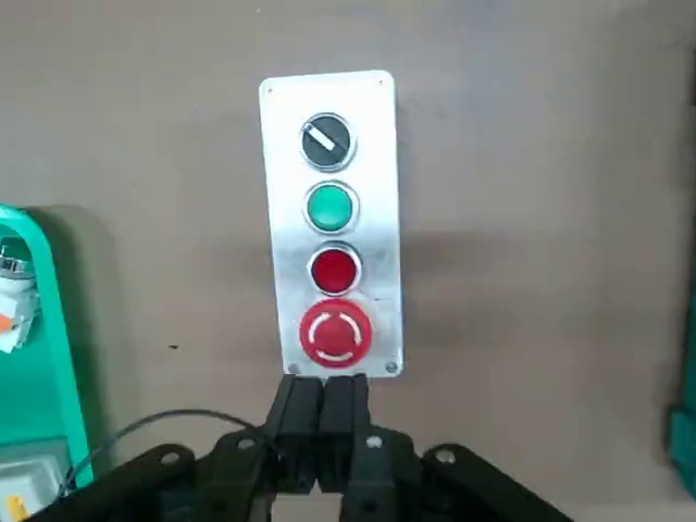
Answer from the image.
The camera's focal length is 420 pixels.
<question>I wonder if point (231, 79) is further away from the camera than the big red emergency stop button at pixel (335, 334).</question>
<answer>yes</answer>
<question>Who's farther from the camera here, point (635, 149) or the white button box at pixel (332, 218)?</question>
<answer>point (635, 149)</answer>
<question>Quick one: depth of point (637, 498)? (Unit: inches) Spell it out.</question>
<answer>thirteen inches</answer>
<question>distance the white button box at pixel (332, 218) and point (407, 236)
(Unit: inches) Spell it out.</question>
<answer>four inches</answer>
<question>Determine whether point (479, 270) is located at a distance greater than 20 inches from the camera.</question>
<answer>no</answer>
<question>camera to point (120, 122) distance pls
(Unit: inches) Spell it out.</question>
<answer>eleven inches</answer>
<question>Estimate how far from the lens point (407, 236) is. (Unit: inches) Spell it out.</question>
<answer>twelve inches</answer>
